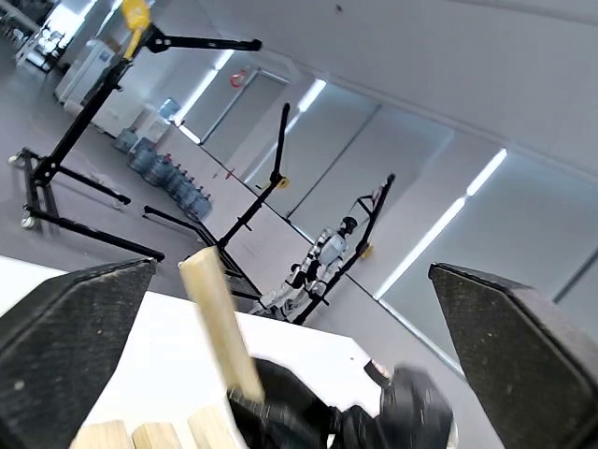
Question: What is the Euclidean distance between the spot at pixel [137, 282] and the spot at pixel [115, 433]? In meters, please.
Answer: 0.247

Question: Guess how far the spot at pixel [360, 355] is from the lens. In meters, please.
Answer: 1.195

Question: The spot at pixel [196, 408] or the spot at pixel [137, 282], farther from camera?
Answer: spot at pixel [196, 408]

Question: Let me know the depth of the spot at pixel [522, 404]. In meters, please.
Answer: 0.061

